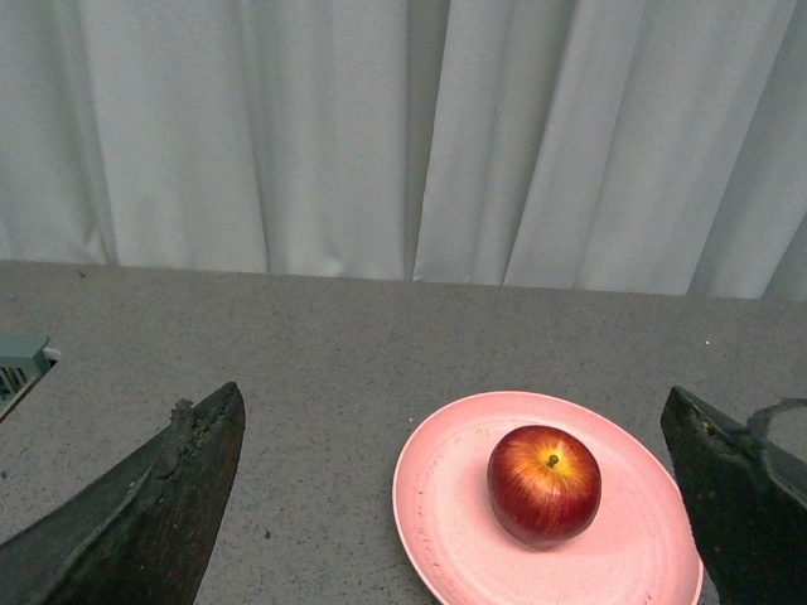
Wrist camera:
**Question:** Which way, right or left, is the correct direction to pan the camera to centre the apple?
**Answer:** Right

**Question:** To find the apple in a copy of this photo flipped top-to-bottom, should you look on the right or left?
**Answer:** Right

